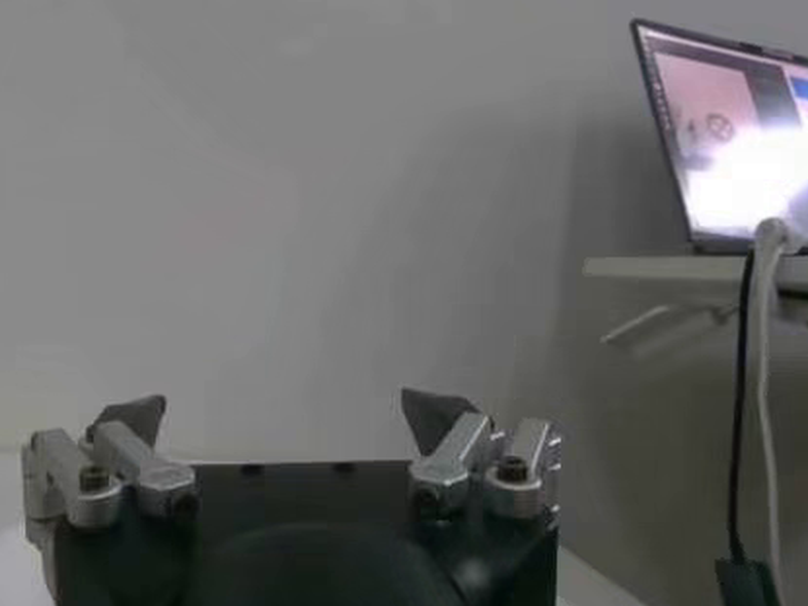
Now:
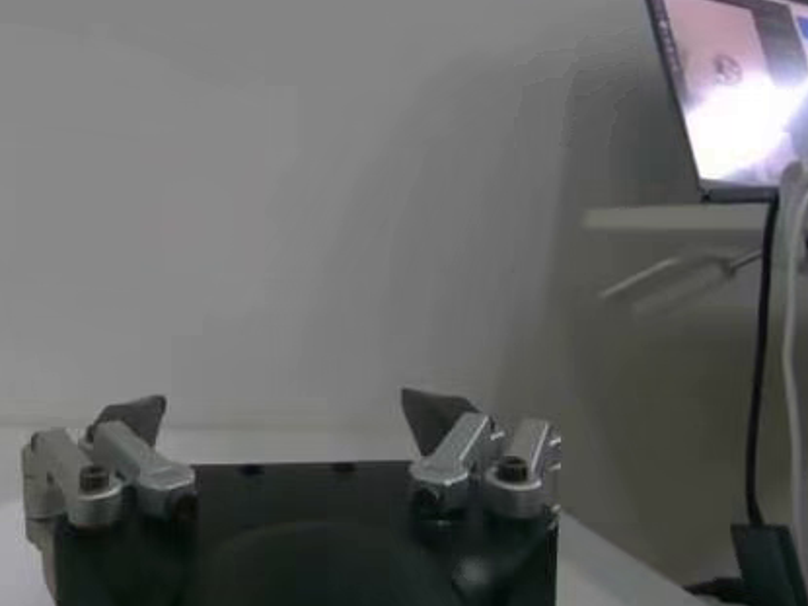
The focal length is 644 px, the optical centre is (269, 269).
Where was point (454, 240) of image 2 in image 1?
[462, 285]
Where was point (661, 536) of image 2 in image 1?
[672, 580]
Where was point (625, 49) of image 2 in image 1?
[625, 107]
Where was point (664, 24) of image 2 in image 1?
[658, 86]
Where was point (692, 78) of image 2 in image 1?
[684, 136]
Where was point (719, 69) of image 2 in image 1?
[711, 127]
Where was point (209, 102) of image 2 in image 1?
[232, 157]
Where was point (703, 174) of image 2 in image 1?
[695, 227]
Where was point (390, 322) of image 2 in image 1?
[400, 362]
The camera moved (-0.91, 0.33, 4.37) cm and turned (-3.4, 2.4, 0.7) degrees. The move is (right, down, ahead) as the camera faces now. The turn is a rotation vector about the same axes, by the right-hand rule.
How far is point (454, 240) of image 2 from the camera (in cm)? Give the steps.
In image 1: (462, 285)
Lens distortion: small
Corrected for the turn = (462, 285) rotated by (3.4, -2.4, -0.7) degrees = (433, 245)
Shift in x = 433 - 454 = -21 px
Pixels from centre = 433 - 269 = 164 px
Depth = (focal length * move right - pixels from centre * move ahead) / shift = (644 * (-0.91) - 164 * 4.37) / (-21) = (-586.04 - 716.68) / (-21) = -1302.72 / (-21) = 62.0 cm
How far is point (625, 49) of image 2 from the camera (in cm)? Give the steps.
In image 1: (625, 107)
Lens distortion: small
Corrected for the turn = (625, 107) rotated by (3.4, -2.4, -0.7) degrees = (594, 66)
Shift in x = 594 - 625 = -31 px
Pixels from centre = 594 - 269 = 325 px
Depth = (focal length * move right - pixels from centre * move ahead) / shift = (644 * (-0.91) - 325 * 4.37) / (-31) = (-586.04 - 1420.25) / (-31) = -2006.29 / (-31) = 64.7 cm
